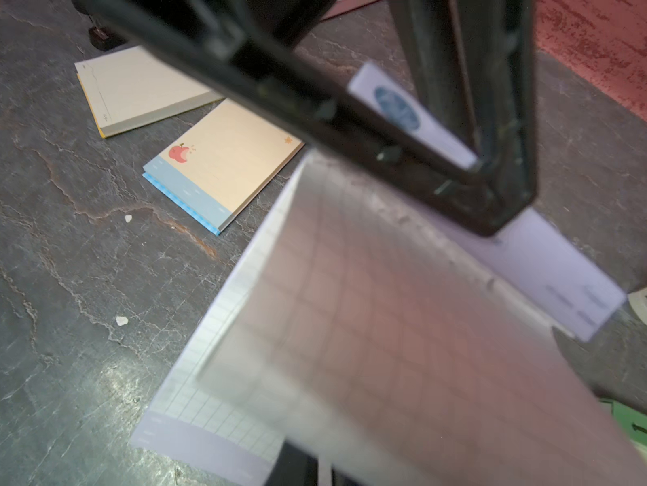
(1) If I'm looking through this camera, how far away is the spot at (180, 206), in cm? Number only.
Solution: 23.5
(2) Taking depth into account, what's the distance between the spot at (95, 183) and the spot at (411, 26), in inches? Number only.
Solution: 11.1
